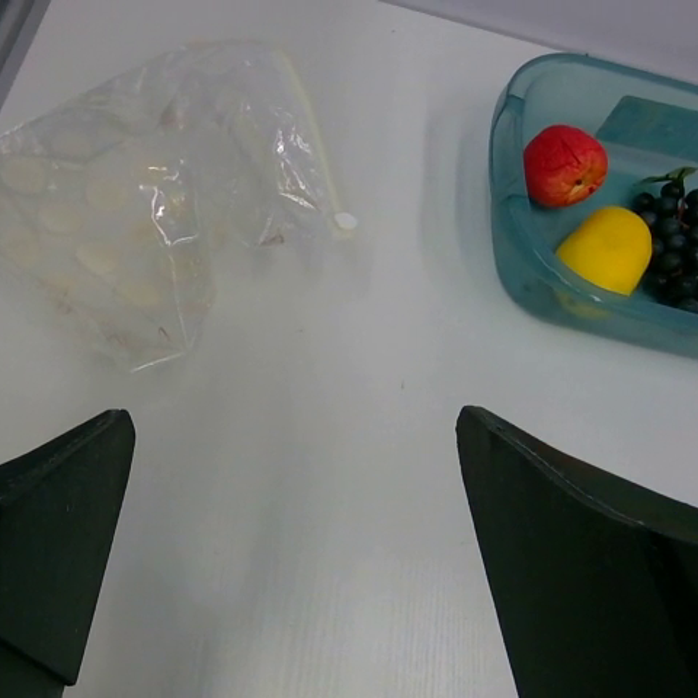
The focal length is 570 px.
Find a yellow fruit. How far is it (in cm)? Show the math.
Position in the image: (607, 250)
Opposite edges: (577, 227), (646, 268)
Apparent size = √((646 − 577)² + (268 − 227)²) = 80 px
Physical size ≈ 6.1 cm
Distance from the camera = focal length × physical size / apparent size = 570 × 6.1 / 80 = 43.5 cm
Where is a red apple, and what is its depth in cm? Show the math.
Position in the image: (564, 160)
Opposite edges: (565, 125), (565, 205)
Apparent size = 205 − 125 = 80 px
Physical size ≈ 6.6 cm
Distance from the camera = focal length × physical size / apparent size = 570 × 6.6 / 80 = 47.0 cm
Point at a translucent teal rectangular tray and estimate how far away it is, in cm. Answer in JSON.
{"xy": [562, 87], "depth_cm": 49.1}
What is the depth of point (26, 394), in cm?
37.3
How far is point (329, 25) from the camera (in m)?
0.56
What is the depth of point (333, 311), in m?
0.44
